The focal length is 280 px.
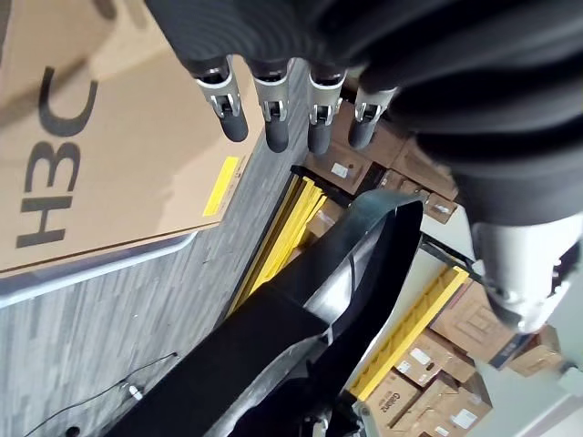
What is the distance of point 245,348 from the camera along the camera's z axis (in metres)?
0.11

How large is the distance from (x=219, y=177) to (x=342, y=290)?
0.30 meters

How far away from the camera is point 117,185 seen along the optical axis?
286 millimetres

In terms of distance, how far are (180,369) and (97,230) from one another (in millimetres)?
261

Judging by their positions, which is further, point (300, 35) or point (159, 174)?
point (159, 174)

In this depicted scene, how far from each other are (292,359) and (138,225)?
0.27 metres

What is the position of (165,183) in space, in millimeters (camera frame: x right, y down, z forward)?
(-160, -63, 343)

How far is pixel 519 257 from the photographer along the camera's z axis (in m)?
0.09

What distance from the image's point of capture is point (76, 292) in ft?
3.35

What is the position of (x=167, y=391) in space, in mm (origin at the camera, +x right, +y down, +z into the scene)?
(-47, 57, 104)

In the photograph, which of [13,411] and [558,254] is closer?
[558,254]

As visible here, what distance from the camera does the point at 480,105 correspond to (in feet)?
0.17

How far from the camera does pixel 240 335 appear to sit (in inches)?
4.41

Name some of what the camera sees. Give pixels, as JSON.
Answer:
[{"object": "brown cardboard box", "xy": [92, 137]}]

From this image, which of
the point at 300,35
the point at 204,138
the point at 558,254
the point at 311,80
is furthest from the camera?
the point at 204,138

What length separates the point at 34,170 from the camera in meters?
0.22

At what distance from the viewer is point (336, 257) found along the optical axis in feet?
0.47

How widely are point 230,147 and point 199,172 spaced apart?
6.4cm
